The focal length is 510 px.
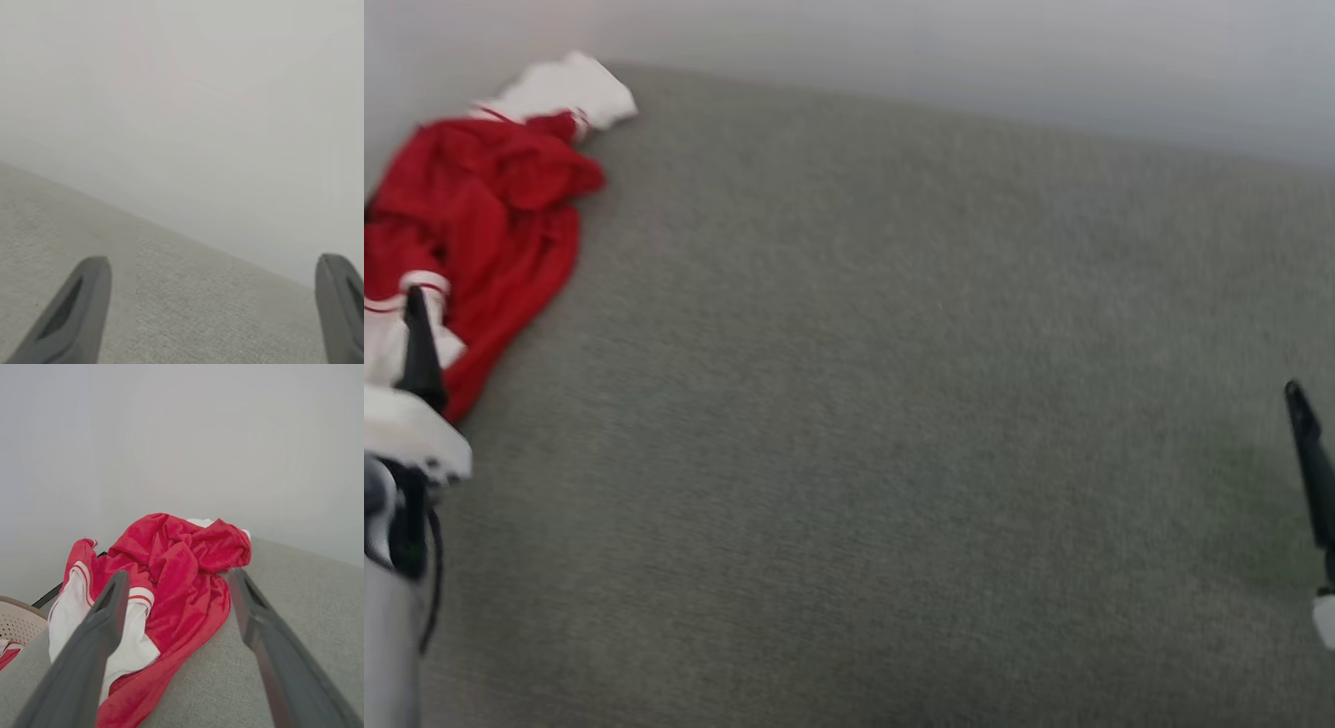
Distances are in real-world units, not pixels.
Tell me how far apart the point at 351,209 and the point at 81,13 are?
1.218ft

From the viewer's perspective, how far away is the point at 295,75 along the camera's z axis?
497mm

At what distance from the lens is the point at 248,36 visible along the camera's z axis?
1.659 ft

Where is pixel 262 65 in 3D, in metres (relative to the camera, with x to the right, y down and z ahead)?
(0.081, -0.117, 0.508)

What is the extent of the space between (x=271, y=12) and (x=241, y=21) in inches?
1.28

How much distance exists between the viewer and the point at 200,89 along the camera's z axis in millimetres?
548

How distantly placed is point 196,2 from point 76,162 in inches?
10.22

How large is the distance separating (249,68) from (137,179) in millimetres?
199

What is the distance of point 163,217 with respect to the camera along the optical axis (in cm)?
62.1

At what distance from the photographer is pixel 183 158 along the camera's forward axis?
58.5cm

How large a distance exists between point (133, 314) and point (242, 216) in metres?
0.278

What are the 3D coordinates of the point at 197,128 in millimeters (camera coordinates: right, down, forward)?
(17, -59, 566)

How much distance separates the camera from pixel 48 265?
1.162 feet

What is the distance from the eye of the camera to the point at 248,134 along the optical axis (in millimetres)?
540

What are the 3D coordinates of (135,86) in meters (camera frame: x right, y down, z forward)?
(-0.053, -0.109, 0.583)

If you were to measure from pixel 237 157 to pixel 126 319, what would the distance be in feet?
0.928

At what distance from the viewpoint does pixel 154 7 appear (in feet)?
1.774

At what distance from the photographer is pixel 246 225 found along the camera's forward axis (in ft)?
1.889
